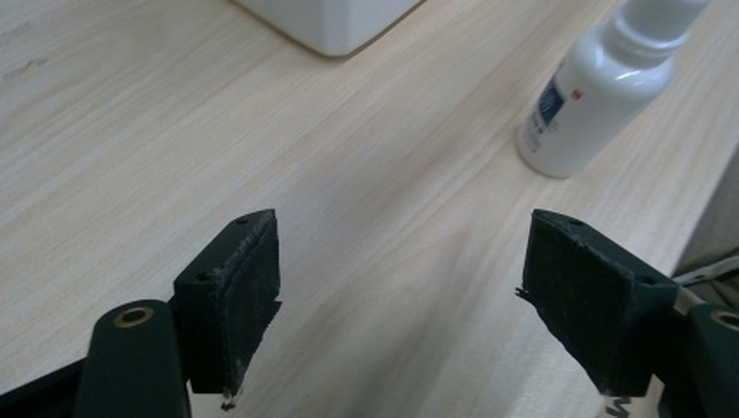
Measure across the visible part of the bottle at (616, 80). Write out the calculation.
Physical size ≈ 2.9 cm
Edges: (578, 40), (644, 108)
Size in pixels = √((644 − 578)² + (108 − 40)²) = 95 px
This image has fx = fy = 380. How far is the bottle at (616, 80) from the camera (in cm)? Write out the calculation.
Depth = focal length × physical size ÷ size in pixels = 380 × 2.9 ÷ 95 = 11.6 cm
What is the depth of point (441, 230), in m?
0.146
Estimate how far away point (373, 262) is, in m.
0.139
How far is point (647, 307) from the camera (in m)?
0.065
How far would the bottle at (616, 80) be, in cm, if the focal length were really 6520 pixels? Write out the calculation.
Depth = focal length × physical size ÷ size in pixels = 6520 × 2.9 ÷ 95 = 199.0 cm
